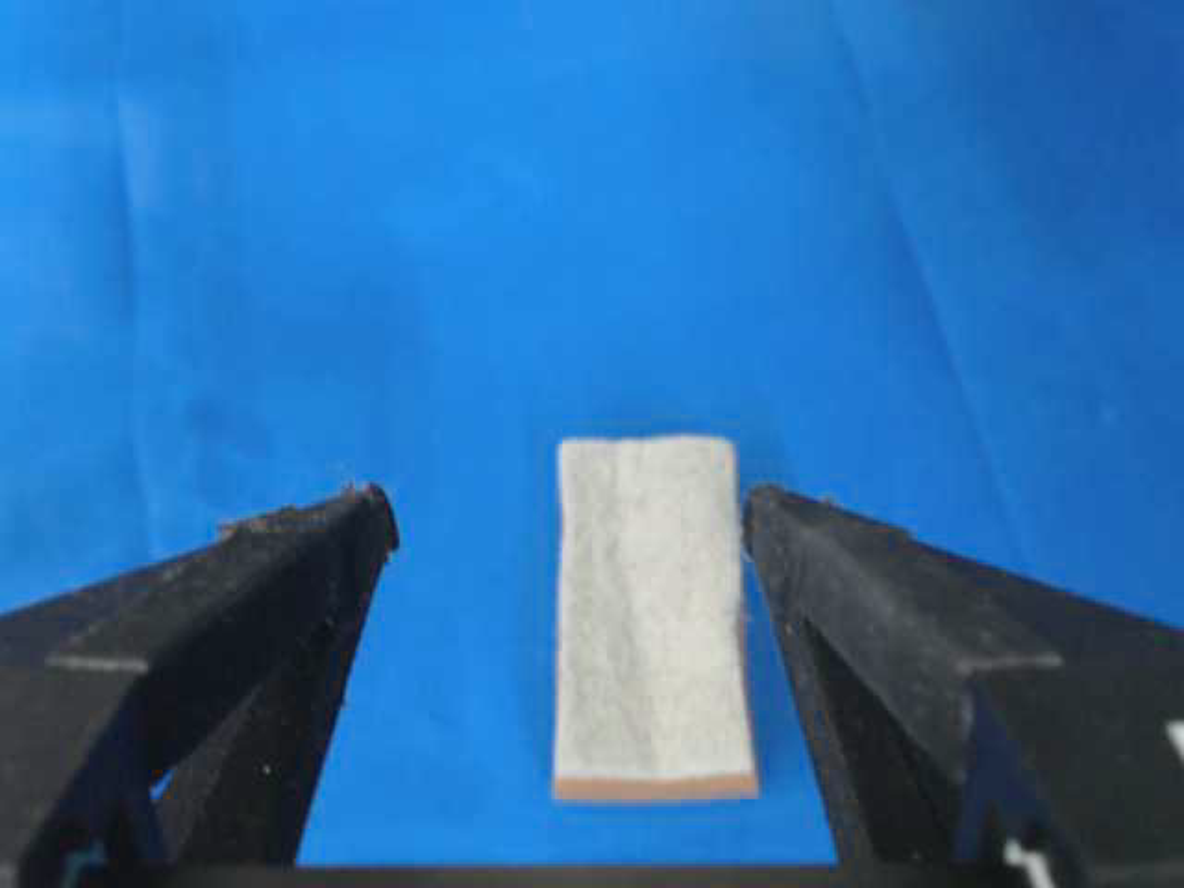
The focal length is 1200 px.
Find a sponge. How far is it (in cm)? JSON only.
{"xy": [652, 620], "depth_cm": 34.8}
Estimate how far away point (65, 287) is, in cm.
44.7
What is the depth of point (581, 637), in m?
0.346
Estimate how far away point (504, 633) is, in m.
0.375
